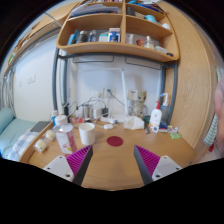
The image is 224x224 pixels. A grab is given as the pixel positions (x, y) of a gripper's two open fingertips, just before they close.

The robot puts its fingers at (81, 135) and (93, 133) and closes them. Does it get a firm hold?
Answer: No

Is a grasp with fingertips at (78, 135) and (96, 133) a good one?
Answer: Yes

